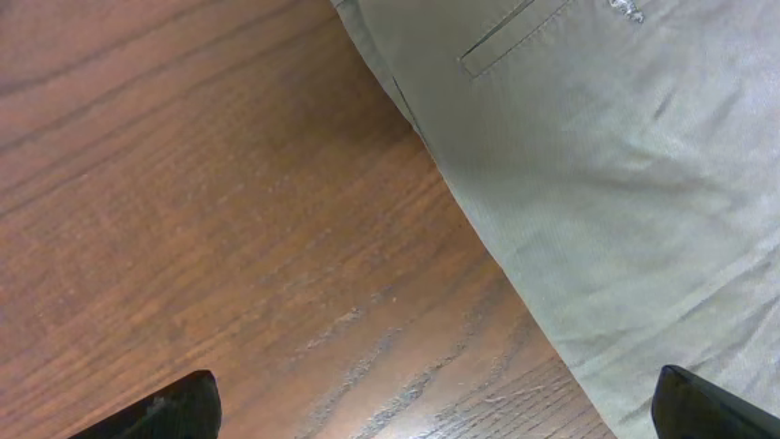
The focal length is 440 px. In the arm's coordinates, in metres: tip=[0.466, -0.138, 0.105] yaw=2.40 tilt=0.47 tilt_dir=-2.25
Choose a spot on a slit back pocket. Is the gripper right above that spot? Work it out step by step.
Slit back pocket: pixel (505, 33)
Where the gripper would land: (441, 329)
Gap right in the image ≈ 0.028 m
Gap up in the image ≈ 0.130 m
Image right, in the arm's axes = (cos(yaw), sin(yaw)) = (cos(2.40), sin(2.40)) = (-0.737, 0.675)
Image up, in the arm's axes = (-sin(yaw), cos(yaw)) = (-0.675, -0.737)
Move = gap right · image right + gap up · image up = 0.028 · (-0.737, 0.675) + 0.130 · (-0.675, -0.737) = (-0.108, -0.077) m
Goal = tip + move = (0.466, -0.138) + (-0.108, -0.077) = (0.358, -0.215) m
Distance to move = √((-0.108)² + (-0.077)²) = 0.133 m
Lined up (within 0.02 m)? 0.133 ≥ 0.02, so no
